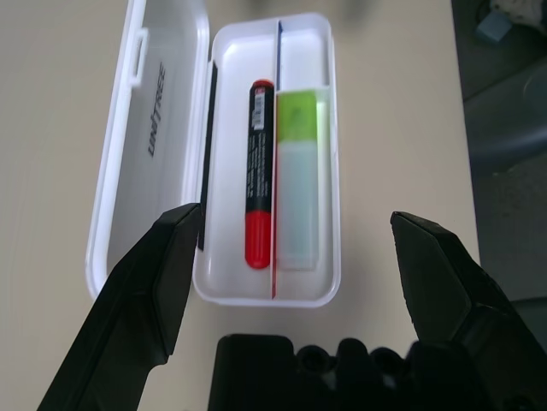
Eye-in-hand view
Q: Tell me how wide the red marker is.
A: 1.7 cm
Q: Does the white highlighter or the tray sit farther from the camera?
A: the tray
Q: How long would a straight line from the tray to the white highlighter be?
A: 11.7 cm
